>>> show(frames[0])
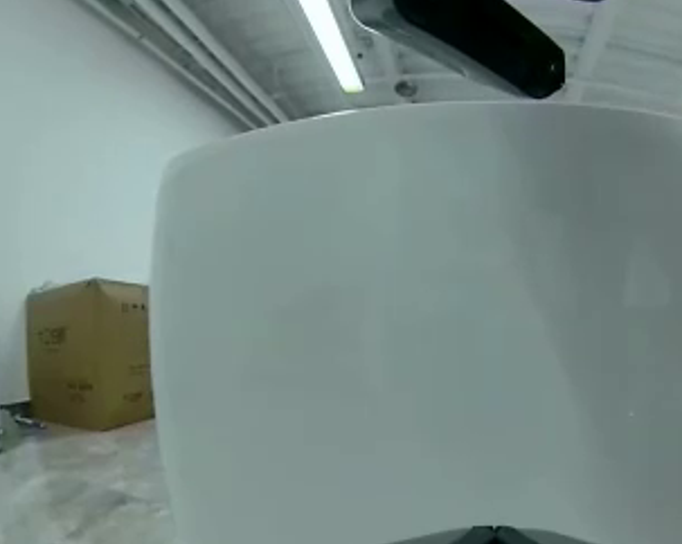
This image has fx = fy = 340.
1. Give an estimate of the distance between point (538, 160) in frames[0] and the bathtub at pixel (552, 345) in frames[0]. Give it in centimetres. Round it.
~15 centimeters
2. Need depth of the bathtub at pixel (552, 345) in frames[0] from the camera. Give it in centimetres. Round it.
Looks like 22 centimeters.
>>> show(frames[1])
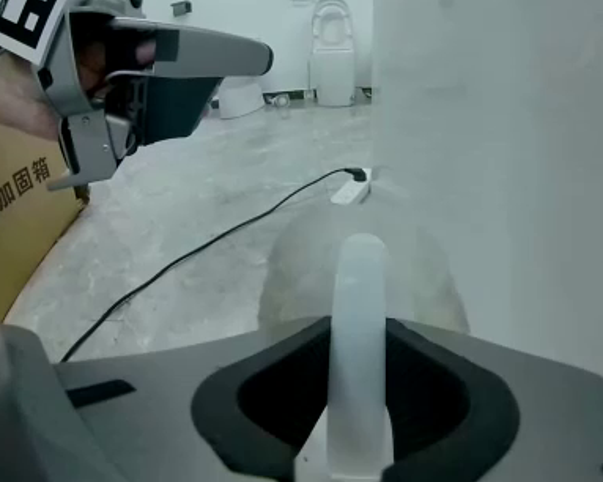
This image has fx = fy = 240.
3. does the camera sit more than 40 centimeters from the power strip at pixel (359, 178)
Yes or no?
yes
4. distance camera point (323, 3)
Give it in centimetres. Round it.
153 centimeters from the camera.
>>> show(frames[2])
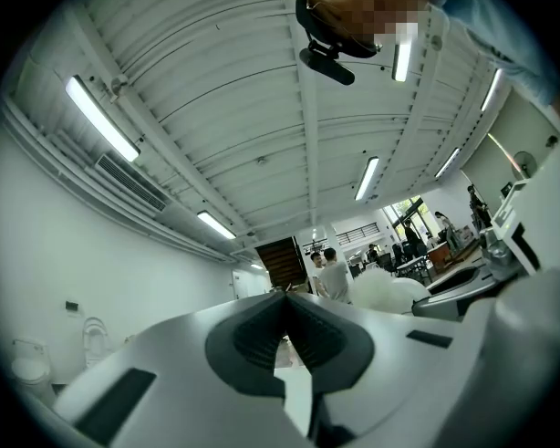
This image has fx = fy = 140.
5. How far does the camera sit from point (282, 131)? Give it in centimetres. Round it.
It's 160 centimeters away.
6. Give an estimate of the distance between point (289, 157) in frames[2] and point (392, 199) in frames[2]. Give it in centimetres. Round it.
399 centimeters
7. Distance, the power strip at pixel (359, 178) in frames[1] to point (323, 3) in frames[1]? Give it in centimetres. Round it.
The distance is about 218 centimeters.
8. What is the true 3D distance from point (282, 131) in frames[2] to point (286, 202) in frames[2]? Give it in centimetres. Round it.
It comes to 159 centimeters.
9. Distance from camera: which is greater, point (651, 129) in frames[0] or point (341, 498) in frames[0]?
Farther: point (341, 498) in frames[0]
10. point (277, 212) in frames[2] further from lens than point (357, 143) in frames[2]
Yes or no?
yes
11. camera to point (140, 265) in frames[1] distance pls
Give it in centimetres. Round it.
Around 49 centimeters.
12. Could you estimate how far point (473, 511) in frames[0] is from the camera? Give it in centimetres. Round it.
That's 23 centimeters.
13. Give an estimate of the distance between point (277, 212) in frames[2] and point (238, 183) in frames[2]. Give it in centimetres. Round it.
It comes to 131 centimeters.
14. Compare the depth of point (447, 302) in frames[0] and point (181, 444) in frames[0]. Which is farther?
I think point (181, 444) in frames[0].
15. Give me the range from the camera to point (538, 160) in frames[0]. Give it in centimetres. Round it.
Maybe 24 centimeters.
